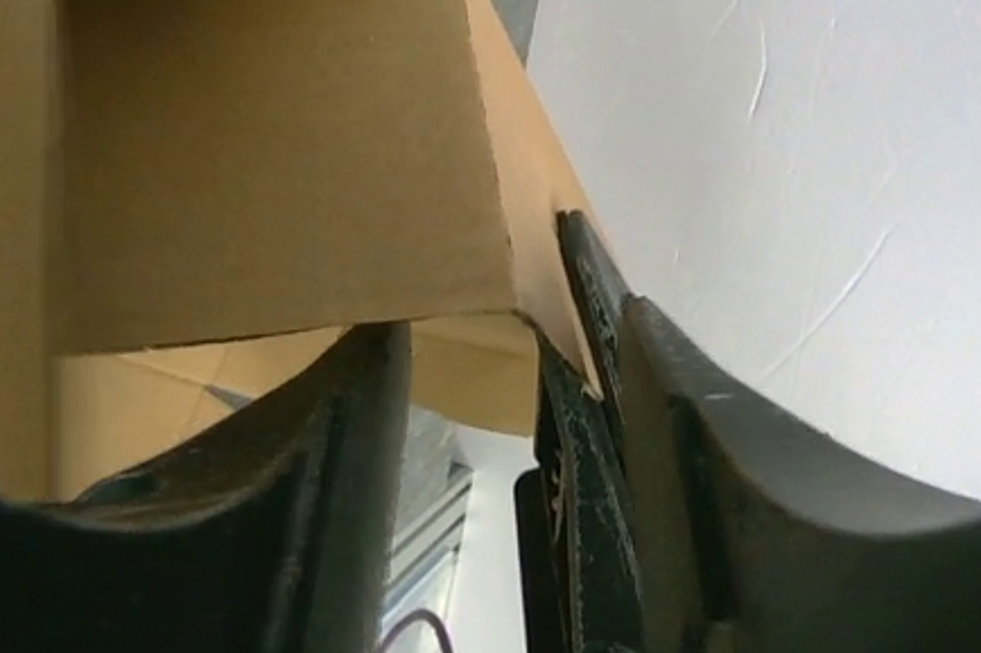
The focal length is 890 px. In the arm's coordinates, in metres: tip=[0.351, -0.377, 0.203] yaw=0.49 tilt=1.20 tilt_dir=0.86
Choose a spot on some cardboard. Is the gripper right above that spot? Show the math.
Cardboard: at (129, 107)
Going straight down, the gripper lands at: (508, 325)
Error right in the picture ≈ -0.034 m
Error up in the picture ≈ 0.047 m
Picture right, in the arm's axes = (cos(yaw), sin(yaw)) = (cos(0.49), sin(0.49)) = (0.882, 0.471)
Picture up, in the arm's axes = (-sin(yaw), cos(yaw)) = (-0.471, 0.882)
Move = error right × picture right + error up × picture up = -0.034 × (0.882, 0.471) + 0.047 × (-0.471, 0.882) = (-0.052, 0.025) m
New position = tip + move = (0.351, -0.377) + (-0.052, 0.025) = (0.299, -0.352) m
Length of the move = √((-0.052)² + 0.025²) = 0.058 m
Lined up (within 0.02 m)? 0.058 ≥ 0.02, so no
